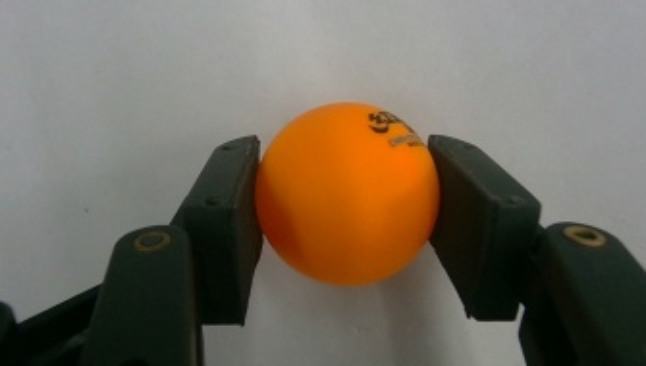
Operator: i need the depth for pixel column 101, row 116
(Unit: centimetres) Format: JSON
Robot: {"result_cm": 11.6}
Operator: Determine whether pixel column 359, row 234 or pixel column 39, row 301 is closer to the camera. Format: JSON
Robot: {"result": "pixel column 359, row 234"}
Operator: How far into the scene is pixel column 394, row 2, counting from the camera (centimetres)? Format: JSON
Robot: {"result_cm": 12.0}
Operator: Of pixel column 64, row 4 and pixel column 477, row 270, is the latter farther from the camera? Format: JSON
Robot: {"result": false}
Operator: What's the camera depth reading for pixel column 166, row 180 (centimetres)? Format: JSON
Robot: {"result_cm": 11.5}
